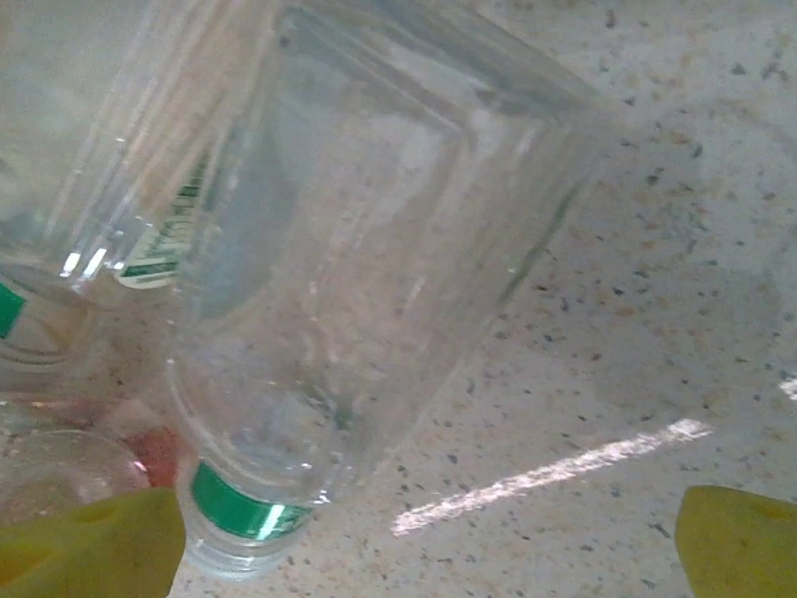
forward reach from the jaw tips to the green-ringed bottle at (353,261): 7 millimetres
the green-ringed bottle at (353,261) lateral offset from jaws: Left by 12 millimetres
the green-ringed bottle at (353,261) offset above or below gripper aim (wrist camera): Up by 45 millimetres
